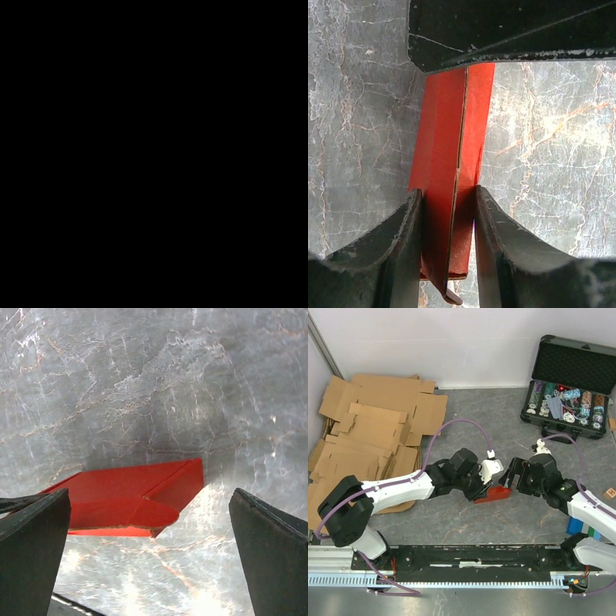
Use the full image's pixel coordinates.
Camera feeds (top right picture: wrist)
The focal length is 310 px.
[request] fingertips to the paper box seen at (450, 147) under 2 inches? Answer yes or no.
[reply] Yes.
